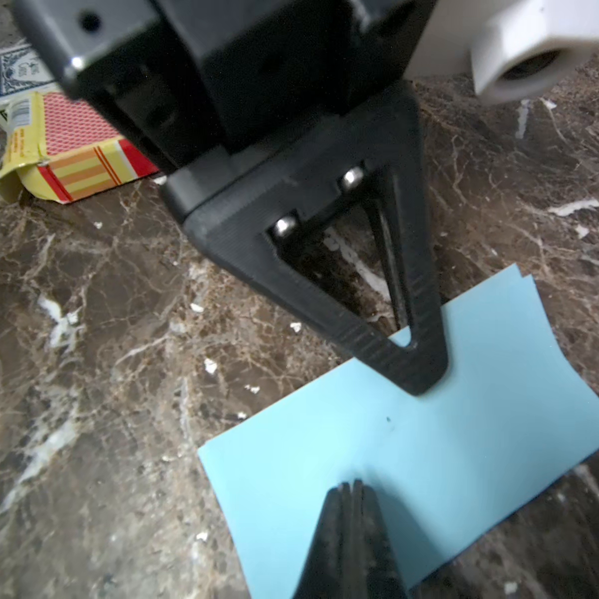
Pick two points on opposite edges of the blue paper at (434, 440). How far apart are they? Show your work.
Physical size: about 12.1 cm
Endpoints: (238, 555), (568, 363)
Apparent size = sqrt((568 - 238)^2 + (555 - 363)^2) = 382 px
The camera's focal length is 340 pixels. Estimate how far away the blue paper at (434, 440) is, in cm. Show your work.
Depth = focal length * physical size / apparent size = 340 * 12.1 / 382 = 10.8 cm
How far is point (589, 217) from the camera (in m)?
0.158
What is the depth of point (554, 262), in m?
0.145
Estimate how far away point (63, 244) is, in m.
0.155
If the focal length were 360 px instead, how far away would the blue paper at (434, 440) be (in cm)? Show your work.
Depth = focal length * physical size / apparent size = 360 * 12.1 / 382 = 11.4 cm
